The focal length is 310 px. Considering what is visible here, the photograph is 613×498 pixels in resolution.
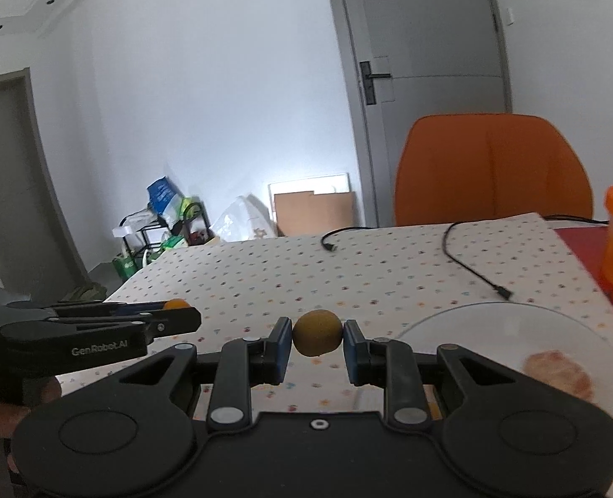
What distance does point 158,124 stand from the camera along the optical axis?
175.6cm

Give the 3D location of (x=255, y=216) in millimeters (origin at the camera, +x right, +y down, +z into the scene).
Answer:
(-278, -179, 1697)

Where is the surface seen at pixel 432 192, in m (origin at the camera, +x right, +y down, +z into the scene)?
(0.258, -0.117, 0.601)

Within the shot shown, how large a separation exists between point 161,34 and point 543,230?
213.7 centimetres

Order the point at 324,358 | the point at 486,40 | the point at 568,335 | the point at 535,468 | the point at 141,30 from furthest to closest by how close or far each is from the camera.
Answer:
the point at 141,30 > the point at 486,40 > the point at 324,358 > the point at 568,335 > the point at 535,468

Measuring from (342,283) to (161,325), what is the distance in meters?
0.241

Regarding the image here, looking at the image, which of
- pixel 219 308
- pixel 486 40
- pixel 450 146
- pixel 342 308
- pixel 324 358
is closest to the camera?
pixel 324 358

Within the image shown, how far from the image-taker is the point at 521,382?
0.058m

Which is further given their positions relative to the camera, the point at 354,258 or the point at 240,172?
the point at 240,172

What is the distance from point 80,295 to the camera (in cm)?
213.0

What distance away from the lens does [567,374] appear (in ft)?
0.503

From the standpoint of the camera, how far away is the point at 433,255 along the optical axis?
0.392 metres

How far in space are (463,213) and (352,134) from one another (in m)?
1.102

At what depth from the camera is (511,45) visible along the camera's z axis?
1.054 meters

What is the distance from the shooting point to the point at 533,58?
898mm

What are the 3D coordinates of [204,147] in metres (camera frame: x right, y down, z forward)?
(-0.627, -0.619, 1.770)

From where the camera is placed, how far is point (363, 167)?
63.81 inches

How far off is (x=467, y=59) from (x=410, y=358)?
1705 mm

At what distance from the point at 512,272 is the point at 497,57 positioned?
4.988 ft

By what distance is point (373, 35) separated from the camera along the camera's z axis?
1282 millimetres

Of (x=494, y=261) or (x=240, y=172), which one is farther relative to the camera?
(x=240, y=172)

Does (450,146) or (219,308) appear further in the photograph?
(450,146)

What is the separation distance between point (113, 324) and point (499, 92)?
1790 mm
